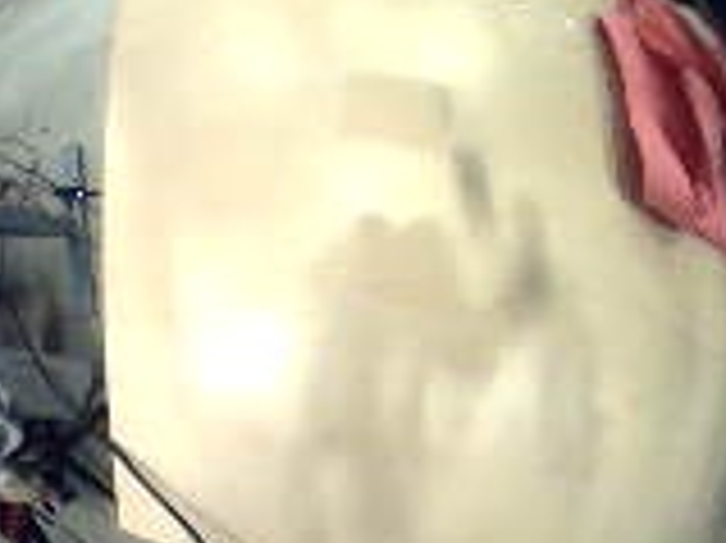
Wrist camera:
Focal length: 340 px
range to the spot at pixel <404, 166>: 22cm
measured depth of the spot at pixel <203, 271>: 22cm
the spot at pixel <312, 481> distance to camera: 21cm
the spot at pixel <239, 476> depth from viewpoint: 21cm
